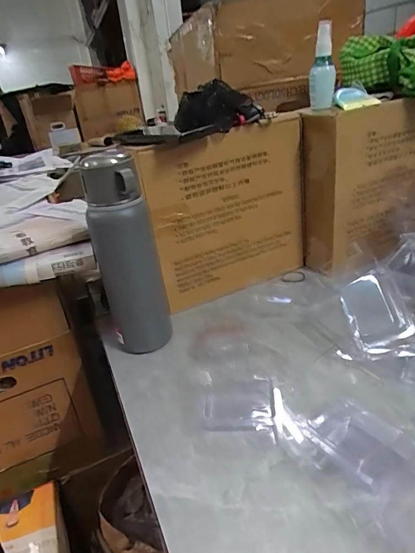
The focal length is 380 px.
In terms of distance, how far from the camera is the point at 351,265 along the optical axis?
2.190 feet

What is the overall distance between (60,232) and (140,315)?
0.558 ft

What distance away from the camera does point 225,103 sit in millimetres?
546

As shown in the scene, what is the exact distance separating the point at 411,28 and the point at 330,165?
1.124ft

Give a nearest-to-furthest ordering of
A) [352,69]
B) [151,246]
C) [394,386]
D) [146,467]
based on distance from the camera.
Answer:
[146,467] → [394,386] → [151,246] → [352,69]

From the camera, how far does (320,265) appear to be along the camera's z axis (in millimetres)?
682

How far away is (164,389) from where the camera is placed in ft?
1.59

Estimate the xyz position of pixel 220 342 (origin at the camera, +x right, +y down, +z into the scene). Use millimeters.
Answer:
(18, 92, 540)

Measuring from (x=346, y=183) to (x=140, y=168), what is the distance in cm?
32.4

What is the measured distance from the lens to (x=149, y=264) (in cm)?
54.7

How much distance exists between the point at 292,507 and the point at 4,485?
24.51 inches

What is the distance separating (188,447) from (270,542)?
0.12 meters

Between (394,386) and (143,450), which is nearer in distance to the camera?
(143,450)

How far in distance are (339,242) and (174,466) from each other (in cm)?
44.5

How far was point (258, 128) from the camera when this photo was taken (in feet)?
1.93

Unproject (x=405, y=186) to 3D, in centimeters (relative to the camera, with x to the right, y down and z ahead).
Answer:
(34.6, -15.8, 67.5)

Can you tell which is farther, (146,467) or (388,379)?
(388,379)

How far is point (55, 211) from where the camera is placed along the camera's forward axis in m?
0.67

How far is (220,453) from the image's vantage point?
0.39 meters

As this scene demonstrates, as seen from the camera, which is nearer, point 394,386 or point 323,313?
point 394,386

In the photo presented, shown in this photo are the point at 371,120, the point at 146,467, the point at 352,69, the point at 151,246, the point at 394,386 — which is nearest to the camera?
the point at 146,467

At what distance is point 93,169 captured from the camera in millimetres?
449

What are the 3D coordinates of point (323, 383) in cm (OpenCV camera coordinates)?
(13.9, 12.9, 46.5)
